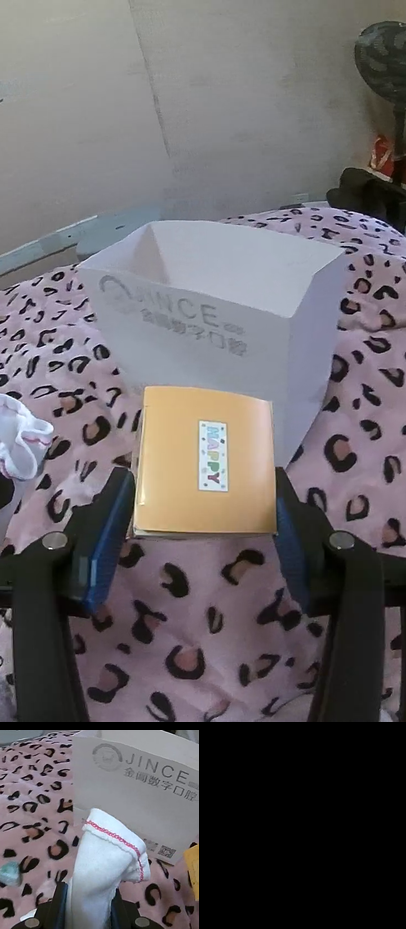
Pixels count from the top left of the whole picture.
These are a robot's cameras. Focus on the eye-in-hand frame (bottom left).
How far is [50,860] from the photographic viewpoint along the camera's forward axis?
0.298 m

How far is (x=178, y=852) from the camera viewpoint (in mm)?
284

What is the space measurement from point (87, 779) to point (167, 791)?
11.0cm

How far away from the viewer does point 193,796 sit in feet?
0.682

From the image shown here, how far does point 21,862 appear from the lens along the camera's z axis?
29.4 centimetres

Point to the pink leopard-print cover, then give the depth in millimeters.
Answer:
(0, 804), 348 millimeters

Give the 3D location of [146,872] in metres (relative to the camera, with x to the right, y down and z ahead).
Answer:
(0.028, 0.025, 0.108)

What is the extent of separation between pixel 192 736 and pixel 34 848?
133.3 centimetres

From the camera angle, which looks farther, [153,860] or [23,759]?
[23,759]

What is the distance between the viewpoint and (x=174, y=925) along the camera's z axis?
24.6cm

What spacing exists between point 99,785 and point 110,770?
0.032 m

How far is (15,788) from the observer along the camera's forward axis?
1.284ft

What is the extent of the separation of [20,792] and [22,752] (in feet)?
0.611

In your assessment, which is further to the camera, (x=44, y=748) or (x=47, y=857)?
(x=44, y=748)

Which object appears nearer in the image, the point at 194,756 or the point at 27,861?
the point at 194,756

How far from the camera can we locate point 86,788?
0.267 m

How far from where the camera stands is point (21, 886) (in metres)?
0.271

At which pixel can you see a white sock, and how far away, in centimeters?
[101,878], 8.8 centimeters

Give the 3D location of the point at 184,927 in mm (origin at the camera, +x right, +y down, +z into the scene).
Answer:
(136, 151, 243)
